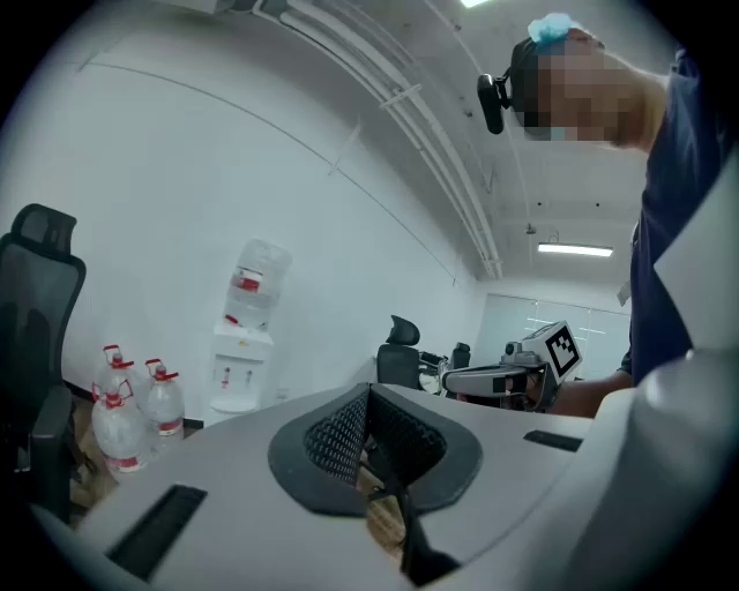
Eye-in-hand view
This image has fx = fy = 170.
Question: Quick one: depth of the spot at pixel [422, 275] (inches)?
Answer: 86.4 in

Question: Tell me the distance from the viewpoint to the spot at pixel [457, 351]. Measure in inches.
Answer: 129.8 in

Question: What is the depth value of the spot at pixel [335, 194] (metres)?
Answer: 1.274 m

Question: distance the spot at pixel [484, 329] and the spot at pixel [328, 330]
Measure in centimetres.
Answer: 366.8 cm

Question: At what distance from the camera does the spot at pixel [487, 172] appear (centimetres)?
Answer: 204.1 cm

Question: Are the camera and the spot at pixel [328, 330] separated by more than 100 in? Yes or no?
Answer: No

